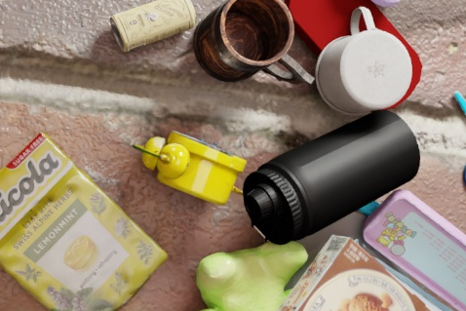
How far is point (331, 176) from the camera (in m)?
0.872
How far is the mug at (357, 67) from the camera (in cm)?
92.4
